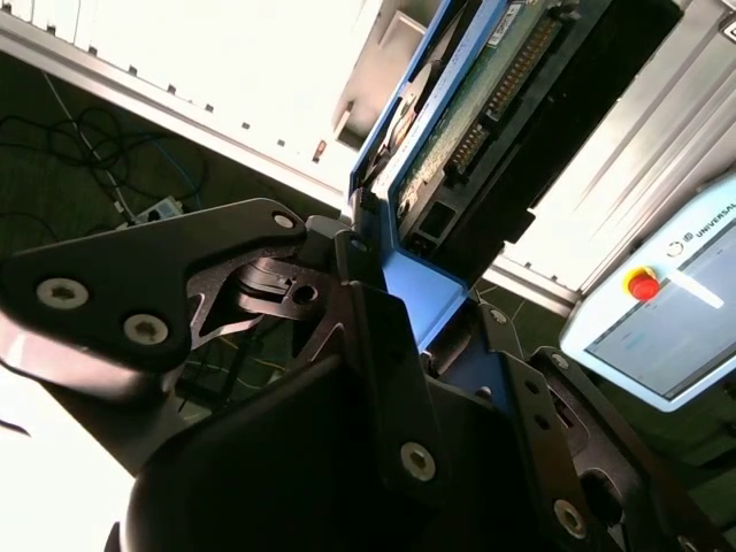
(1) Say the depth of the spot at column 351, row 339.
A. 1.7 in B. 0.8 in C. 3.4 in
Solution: C
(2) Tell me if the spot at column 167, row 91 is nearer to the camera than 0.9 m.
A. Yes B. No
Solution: A
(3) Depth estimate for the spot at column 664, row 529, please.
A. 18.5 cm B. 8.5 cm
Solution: B
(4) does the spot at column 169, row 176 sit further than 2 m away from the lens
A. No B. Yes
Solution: A
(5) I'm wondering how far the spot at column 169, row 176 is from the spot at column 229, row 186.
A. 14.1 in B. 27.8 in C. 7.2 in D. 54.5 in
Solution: C
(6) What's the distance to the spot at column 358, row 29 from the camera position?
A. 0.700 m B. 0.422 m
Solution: B
